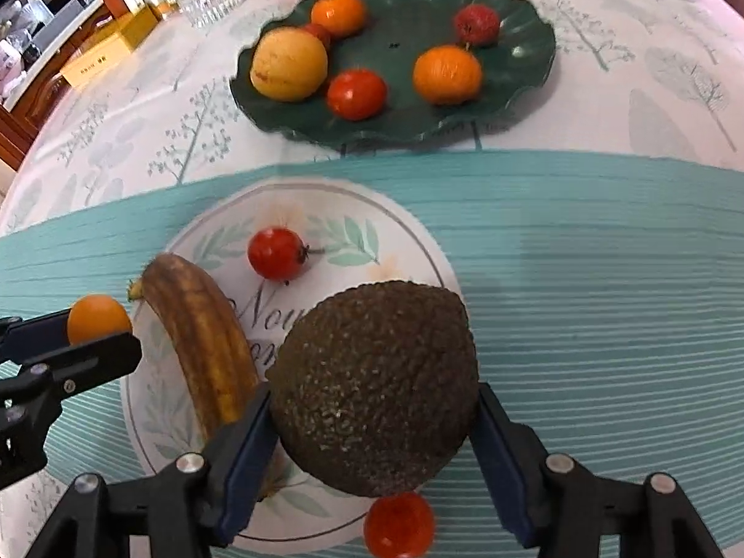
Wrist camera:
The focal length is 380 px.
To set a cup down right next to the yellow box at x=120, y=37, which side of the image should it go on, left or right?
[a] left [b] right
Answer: [a] left
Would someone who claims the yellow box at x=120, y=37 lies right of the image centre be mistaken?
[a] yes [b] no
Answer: [a] yes
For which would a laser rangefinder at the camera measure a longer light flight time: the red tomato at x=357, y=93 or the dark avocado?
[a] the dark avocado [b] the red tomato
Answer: [b] the red tomato
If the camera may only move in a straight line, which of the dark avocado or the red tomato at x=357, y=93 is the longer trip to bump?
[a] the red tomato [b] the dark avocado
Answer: [a] the red tomato
